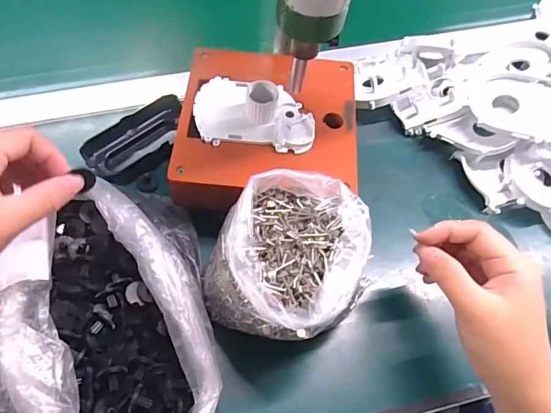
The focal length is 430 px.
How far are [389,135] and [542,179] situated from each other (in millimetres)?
148

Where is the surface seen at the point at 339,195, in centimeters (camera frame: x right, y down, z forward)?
(4.7, -0.8, 32.4)

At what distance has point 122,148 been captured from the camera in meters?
0.416

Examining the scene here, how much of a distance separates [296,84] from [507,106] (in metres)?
0.227

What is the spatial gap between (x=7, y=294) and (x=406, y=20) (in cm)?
209.3

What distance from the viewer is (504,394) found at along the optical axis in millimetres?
286

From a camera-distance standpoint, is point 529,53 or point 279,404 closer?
point 279,404

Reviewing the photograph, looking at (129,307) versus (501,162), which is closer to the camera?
(129,307)

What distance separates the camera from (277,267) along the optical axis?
292mm

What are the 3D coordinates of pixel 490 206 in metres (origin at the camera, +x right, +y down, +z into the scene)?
(0.202, 0.000, 0.425)

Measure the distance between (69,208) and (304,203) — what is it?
0.186 m

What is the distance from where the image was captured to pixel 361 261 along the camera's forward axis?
0.300 metres

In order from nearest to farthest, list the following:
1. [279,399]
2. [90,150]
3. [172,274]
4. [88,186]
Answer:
[88,186] < [172,274] < [279,399] < [90,150]

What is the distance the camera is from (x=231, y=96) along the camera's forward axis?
14.78 inches

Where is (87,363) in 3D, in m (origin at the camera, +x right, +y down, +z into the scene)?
(-0.135, 0.113, 0.302)

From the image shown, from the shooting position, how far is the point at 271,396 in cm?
33.2

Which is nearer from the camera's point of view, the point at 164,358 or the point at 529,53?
the point at 164,358

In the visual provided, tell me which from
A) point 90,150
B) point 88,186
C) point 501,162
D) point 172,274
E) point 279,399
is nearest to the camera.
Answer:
point 88,186

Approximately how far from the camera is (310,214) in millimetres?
319

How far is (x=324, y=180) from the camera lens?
1.063ft

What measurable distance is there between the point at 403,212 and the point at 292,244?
16.7 cm

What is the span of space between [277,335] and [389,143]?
254 millimetres

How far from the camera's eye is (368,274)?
0.390 m
